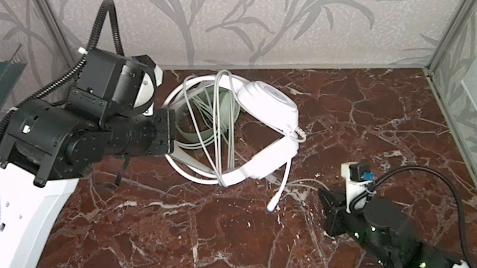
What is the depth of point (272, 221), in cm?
90.9
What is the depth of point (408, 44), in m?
1.220
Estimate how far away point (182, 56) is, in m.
1.243
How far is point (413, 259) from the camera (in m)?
0.614
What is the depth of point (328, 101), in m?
1.151
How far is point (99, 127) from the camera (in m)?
0.417
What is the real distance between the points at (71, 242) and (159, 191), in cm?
22.8
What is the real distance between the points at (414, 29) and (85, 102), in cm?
106.9
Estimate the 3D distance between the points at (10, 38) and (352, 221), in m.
0.909
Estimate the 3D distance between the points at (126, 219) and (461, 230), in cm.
80.3
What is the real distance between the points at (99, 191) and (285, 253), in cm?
48.4
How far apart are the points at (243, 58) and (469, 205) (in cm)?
76.0
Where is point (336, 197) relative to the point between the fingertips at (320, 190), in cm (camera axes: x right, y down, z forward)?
1.6, -0.3, -7.2
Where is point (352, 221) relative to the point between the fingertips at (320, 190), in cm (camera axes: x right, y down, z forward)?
3.5, 3.2, -11.2
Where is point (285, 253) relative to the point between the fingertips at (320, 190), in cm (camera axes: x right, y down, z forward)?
-7.0, 15.7, 4.7
